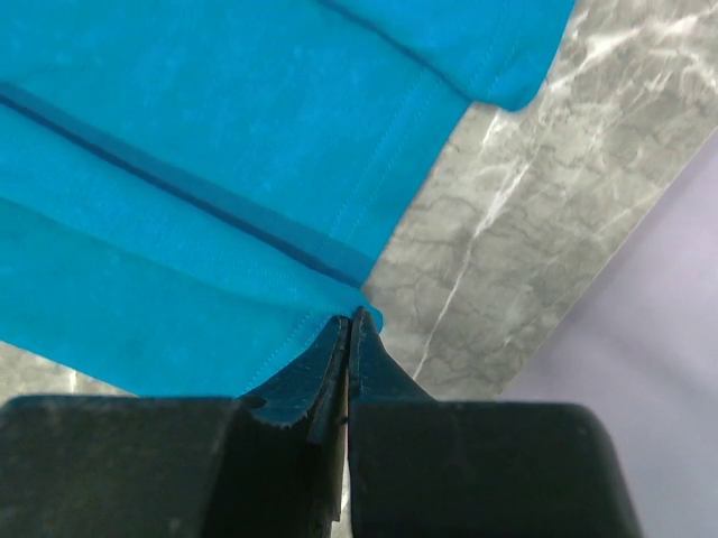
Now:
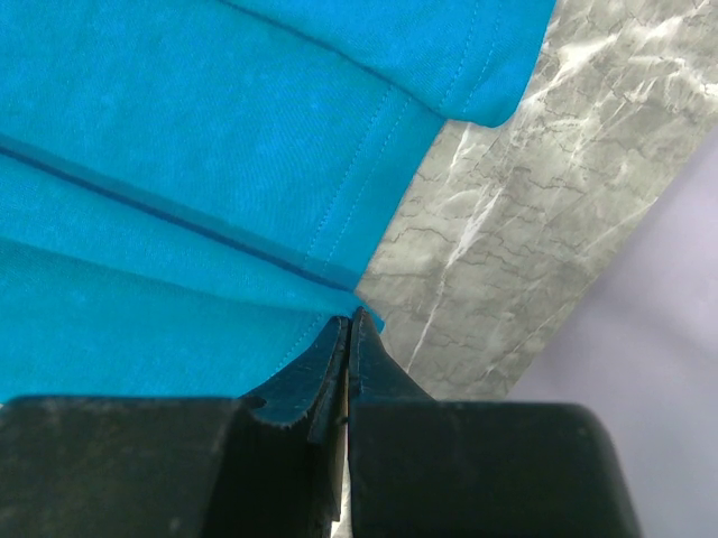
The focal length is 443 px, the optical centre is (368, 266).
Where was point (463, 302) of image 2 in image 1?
[487, 272]
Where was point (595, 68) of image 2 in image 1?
[618, 58]
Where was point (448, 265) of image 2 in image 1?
[475, 234]
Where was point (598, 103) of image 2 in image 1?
[619, 91]
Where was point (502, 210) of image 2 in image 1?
[527, 185]
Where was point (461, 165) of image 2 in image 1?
[493, 140]
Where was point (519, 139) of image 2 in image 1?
[547, 119]
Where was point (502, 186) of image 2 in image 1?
[528, 163]
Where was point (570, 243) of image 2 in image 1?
[588, 222]
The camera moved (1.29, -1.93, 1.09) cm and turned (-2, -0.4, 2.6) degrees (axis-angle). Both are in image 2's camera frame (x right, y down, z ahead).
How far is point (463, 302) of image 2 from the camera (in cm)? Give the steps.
In image 1: (487, 272)
Lens distortion: small
Corrected for the turn = (487, 272) rotated by (2, 0.4, -2.6) degrees = (490, 251)
Shift in y = 251 - 302 = -51 px
Pixels from centre = 251 - 266 = -15 px
Depth = (focal length * move down - pixels from centre * move ahead) / shift = (443 * (-1.93) - (-15) * 1.09) / (-51) = (-854.99 - (-16.35)) / (-51) = -838.64 / (-51) = 16.4 cm
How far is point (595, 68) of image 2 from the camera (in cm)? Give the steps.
In image 1: (618, 58)
Lens distortion: small
Corrected for the turn = (618, 58) rotated by (2, 0.4, -2.6) degrees = (616, 26)
Shift in y = 26 - 68 = -42 px
Pixels from centre = 26 - 266 = -240 px
Depth = (focal length * move down - pixels from centre * move ahead) / shift = (443 * (-1.93) - (-240) * 1.09) / (-42) = (-854.99 - (-261.6)) / (-42) = -593.39 / (-42) = 14.1 cm
